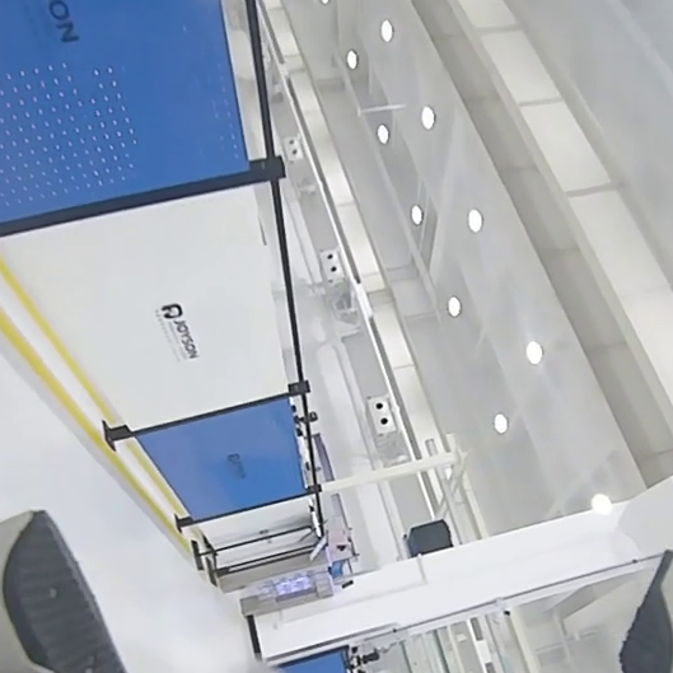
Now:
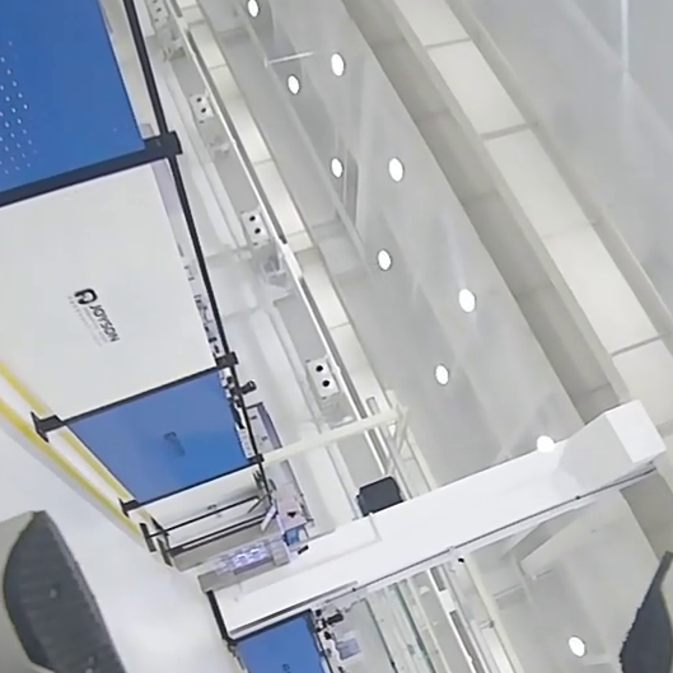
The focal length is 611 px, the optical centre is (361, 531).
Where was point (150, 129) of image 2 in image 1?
[258, 150]
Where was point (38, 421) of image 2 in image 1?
[108, 430]
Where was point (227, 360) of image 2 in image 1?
[299, 387]
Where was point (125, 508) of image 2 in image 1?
[179, 524]
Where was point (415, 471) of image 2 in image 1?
[466, 517]
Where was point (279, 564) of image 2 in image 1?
[322, 596]
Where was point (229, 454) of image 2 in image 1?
[288, 482]
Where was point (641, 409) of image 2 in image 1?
out of view
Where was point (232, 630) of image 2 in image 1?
[267, 657]
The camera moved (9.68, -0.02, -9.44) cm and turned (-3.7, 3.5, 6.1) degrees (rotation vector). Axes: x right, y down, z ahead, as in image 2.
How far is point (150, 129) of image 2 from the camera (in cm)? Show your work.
Match in image 1: (258, 150)
Lens distortion: too large to triangulate
Estimated depth ~ 218.0 cm
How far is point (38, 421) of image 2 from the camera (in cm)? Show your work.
Match in image 1: (108, 430)
Lens distortion: too large to triangulate
Estimated depth ~ 317.8 cm
